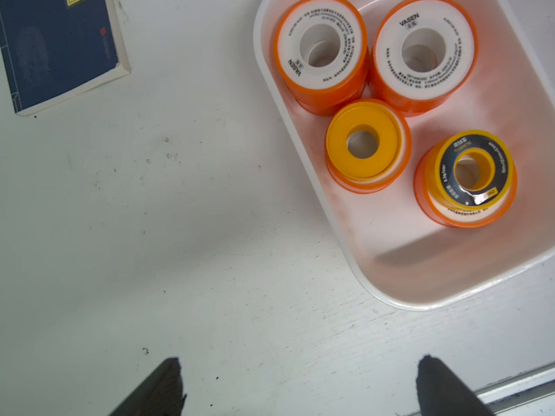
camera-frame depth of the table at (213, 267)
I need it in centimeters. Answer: 28.7 cm
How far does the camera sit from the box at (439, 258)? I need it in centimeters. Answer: 23.3 cm
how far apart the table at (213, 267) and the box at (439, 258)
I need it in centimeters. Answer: 20.4 cm
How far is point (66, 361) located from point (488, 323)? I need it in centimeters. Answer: 40.4 cm
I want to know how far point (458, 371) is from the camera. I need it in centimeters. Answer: 23.4 cm
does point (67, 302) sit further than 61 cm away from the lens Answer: no
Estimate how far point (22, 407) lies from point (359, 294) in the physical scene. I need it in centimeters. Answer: 36.3 cm
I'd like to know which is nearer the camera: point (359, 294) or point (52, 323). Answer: point (359, 294)
